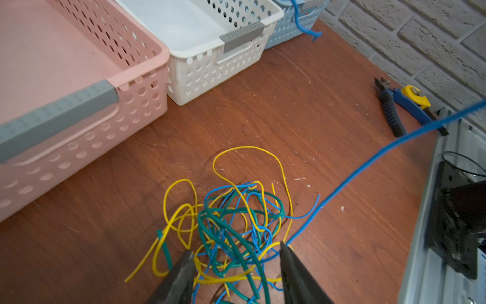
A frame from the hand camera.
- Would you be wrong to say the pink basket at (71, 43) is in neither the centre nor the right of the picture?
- no
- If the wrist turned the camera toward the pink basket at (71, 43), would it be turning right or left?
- left
